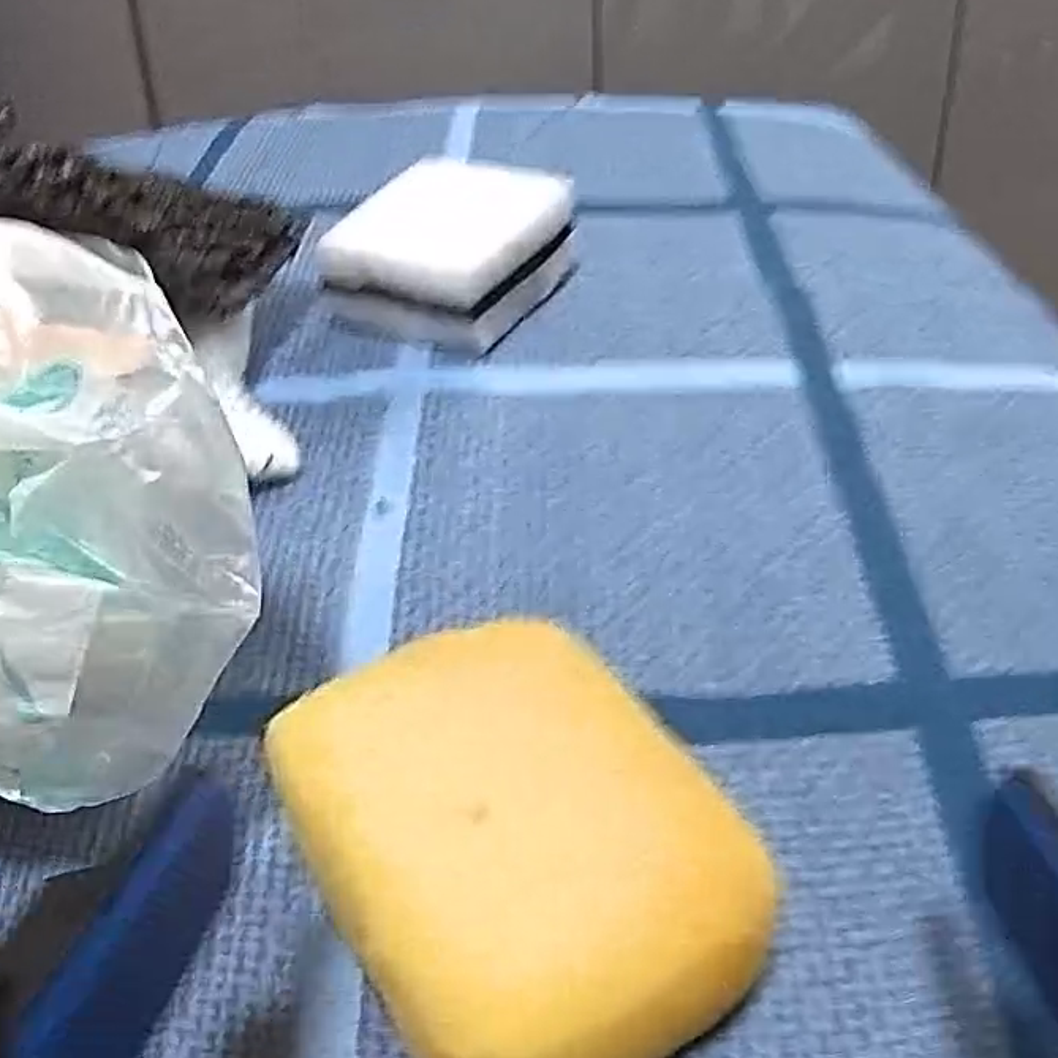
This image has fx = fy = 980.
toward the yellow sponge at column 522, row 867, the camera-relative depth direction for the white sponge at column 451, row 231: closer
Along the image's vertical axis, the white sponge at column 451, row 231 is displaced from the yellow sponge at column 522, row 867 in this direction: up.
